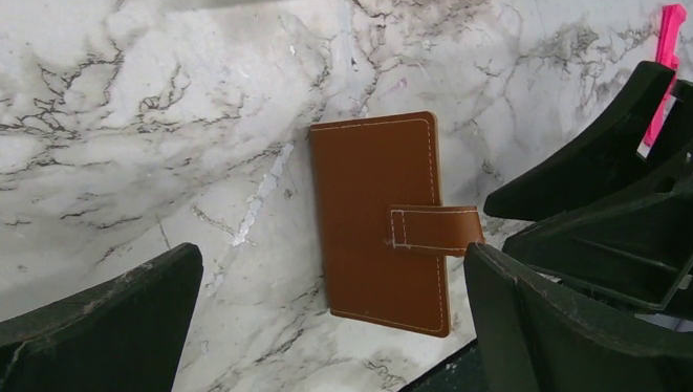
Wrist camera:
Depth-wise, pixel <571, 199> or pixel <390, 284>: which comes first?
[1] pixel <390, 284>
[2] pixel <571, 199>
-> [1] pixel <390, 284>
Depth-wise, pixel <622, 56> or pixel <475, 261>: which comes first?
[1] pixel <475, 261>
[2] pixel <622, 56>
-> [1] pixel <475, 261>
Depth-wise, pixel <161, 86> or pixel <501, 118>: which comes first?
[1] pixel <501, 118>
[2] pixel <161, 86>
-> [2] pixel <161, 86>
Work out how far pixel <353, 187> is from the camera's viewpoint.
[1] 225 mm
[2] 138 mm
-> [1] 225 mm
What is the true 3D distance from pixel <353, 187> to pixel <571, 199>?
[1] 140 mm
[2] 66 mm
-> [1] 140 mm
